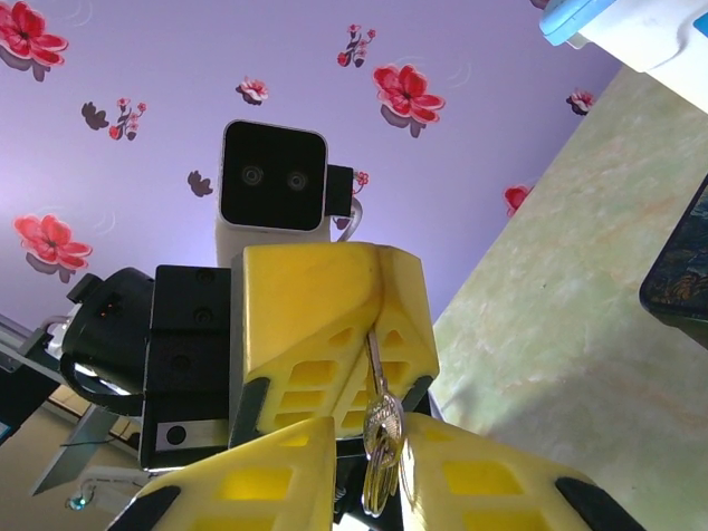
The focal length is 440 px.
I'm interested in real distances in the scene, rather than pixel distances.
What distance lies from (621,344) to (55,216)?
2.559 feet

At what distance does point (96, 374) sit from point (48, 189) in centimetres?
60.8

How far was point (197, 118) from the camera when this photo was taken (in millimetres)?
663

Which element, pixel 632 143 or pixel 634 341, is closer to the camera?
pixel 634 341

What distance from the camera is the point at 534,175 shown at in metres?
0.69

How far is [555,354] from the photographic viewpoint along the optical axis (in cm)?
37.7

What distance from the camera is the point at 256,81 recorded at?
655mm

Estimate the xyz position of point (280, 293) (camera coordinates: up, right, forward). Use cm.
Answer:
(-0.6, -1.6, 9.6)

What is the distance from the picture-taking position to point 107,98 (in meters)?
0.66

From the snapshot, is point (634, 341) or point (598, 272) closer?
point (634, 341)

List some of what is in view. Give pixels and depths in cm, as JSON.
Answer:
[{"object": "key", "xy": [382, 426], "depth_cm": 8.6}]

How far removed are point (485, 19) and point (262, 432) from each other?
711 millimetres

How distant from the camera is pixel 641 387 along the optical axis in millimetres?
283

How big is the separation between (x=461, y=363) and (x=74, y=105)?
67.6 centimetres

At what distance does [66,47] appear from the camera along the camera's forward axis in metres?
0.65

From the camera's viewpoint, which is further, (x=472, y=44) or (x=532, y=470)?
(x=472, y=44)

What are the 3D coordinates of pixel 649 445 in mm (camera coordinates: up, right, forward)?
(-108, 177, 256)

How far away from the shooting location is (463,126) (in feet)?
2.21
